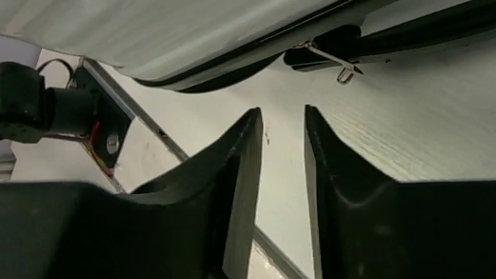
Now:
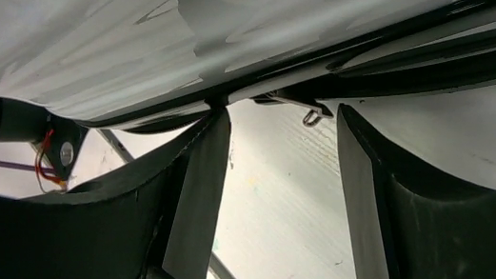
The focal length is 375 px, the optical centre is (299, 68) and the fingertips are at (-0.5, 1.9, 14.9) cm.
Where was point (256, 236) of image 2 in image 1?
[294, 205]
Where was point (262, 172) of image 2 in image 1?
[295, 145]
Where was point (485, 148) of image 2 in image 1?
out of view
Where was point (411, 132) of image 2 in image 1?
[435, 89]
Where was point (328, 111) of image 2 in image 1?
[358, 69]
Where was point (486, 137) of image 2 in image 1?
out of view
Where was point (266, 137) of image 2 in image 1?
[299, 109]
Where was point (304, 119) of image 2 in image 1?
[338, 77]
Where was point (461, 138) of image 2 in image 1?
[481, 95]
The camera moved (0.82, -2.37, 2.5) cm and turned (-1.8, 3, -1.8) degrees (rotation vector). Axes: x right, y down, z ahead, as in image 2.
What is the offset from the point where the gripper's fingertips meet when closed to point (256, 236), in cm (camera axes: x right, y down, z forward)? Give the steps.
Same point in image 1: (294, 205)
Lens distortion: small
With the camera's turn undone = (294, 205) rotated by (1.8, -3, 1.8) degrees = (270, 192)
Disparity in y = 192 - 236 = -44 px
Pixels from centre = 192 - 68 = 124 px
Depth = (focal length * move down - pixels from centre * move ahead) / disparity = (375 * (-2.37) - 124 * 2.5) / (-44) = (-888.75 - 310) / (-44) = -1198.75 / (-44) = 27.2 cm
Right of the camera: about -3.1 cm
Down from the camera: about 12.4 cm
Offset = (right, down, depth) - fingertips = (-3.1, 12.4, 27.2) - (-0.5, 1.9, 14.9) = (-2.6, 10.5, 12.3) cm
Between the fingers? no
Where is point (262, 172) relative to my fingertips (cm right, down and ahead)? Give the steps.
Same point in image 1: (295, 145)
Lens distortion: small
With the camera's turn undone = (295, 145) rotated by (1.8, -3, 1.8) degrees = (273, 132)
Disparity in y = 132 - 172 = -40 px
Pixels from centre = 132 - 68 = 64 px
Depth = (focal length * move down - pixels from centre * move ahead) / disparity = (375 * (-2.37) - 64 * 2.5) / (-40) = (-888.75 - 160) / (-40) = -1048.75 / (-40) = 26.2 cm
Right of the camera = (x - centre x) * depth / focal length = (262 - 299) * 26.2 / 375 = -2.6 cm
Down from the camera = (y - centre y) * depth / focal length = (172 - 68) * 26.2 / 375 = 7.3 cm
Offset = (right, down, depth) - fingertips = (-2.6, 7.3, 26.2) - (-0.5, 1.9, 14.9) = (-2.1, 5.4, 11.3) cm
Between the fingers? no
